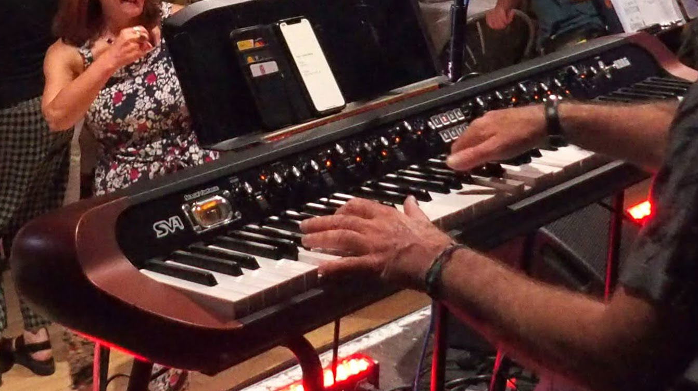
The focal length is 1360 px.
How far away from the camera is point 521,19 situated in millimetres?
5873

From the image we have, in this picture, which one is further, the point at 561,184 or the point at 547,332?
the point at 561,184

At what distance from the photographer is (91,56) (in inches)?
134

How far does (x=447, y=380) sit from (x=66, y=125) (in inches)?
47.3

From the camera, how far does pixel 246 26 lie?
2.30 m

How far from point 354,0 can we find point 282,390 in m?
1.12

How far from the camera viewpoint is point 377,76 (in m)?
2.52

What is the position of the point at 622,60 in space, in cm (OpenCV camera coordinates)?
(58, -29, 294)

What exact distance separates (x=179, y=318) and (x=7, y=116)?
2328mm

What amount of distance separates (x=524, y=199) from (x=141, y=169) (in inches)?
51.8

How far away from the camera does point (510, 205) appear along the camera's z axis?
7.24 ft

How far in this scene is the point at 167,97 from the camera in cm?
331

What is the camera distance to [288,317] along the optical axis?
1.78 metres

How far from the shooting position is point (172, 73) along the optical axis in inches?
132

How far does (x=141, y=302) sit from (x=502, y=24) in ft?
12.7

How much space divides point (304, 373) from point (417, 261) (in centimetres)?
32

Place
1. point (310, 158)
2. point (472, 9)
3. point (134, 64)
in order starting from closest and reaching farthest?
point (310, 158) < point (134, 64) < point (472, 9)

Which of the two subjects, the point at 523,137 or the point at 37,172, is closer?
the point at 523,137

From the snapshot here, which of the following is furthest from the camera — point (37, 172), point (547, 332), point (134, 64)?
point (37, 172)

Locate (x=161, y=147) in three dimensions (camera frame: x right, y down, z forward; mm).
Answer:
(-461, -118, 3312)

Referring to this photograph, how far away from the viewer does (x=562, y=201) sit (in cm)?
233

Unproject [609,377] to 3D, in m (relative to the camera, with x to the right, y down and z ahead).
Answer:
(0.29, 0.20, 1.54)
